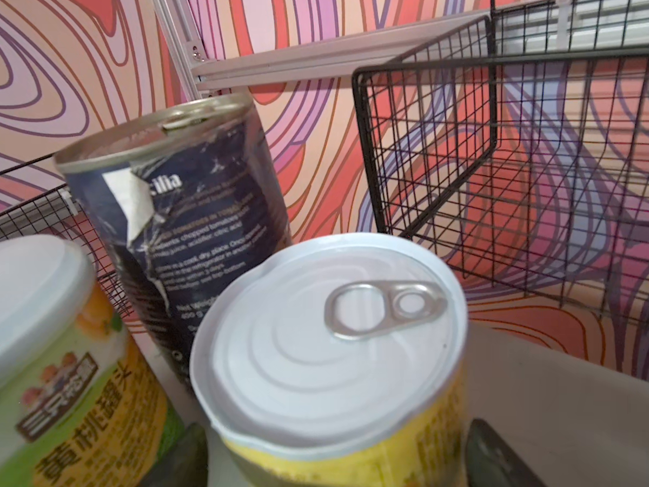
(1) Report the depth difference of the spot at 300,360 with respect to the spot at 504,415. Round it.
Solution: -4 centimeters
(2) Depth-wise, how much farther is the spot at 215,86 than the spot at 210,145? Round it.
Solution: 39 centimeters
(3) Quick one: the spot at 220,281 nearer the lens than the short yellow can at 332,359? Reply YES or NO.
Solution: NO
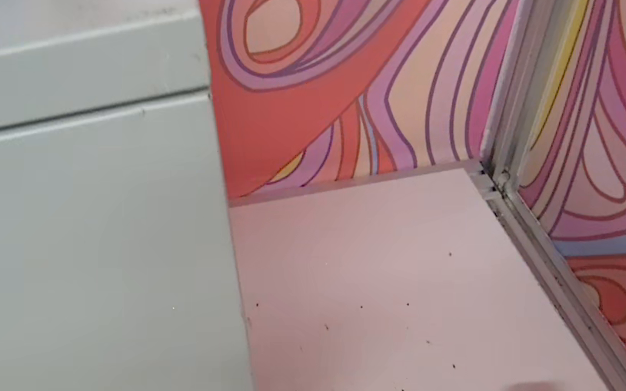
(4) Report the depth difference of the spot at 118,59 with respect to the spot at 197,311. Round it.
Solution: -7 centimeters
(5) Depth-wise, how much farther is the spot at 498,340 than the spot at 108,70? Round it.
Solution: 35 centimeters
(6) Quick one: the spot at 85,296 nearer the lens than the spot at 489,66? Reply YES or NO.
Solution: YES
